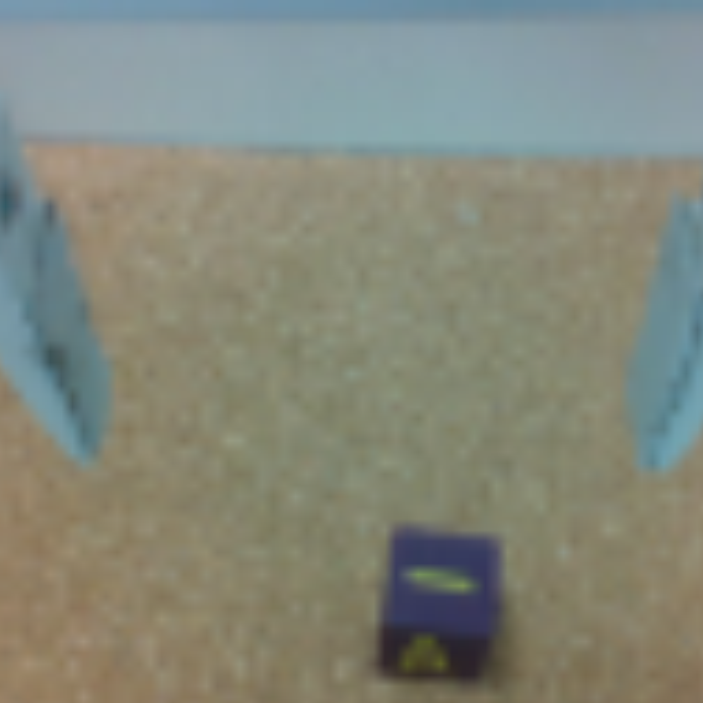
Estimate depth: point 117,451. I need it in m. 0.424 metres
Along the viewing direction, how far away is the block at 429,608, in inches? 13.9 inches
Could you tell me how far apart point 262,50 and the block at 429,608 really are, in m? 0.254 metres
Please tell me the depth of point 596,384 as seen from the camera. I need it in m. 0.453 metres
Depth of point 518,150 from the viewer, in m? 0.526 metres
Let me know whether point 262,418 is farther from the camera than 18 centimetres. yes
